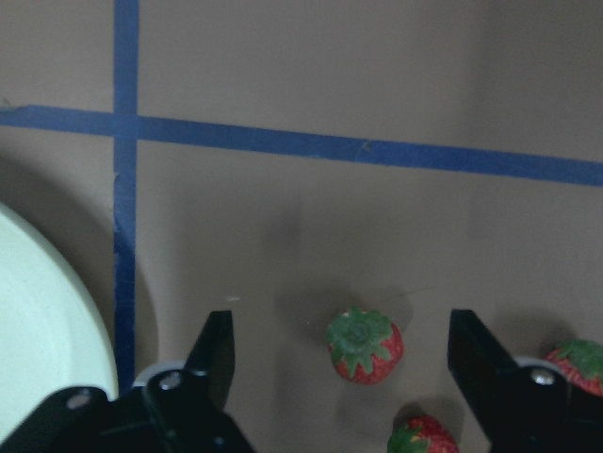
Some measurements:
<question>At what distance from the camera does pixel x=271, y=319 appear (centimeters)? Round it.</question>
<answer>20 cm</answer>
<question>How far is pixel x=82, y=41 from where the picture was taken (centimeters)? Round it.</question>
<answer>17 cm</answer>
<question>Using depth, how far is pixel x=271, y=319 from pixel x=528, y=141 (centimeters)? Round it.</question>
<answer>13 cm</answer>
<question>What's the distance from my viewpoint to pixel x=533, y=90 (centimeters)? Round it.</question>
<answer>17 cm</answer>
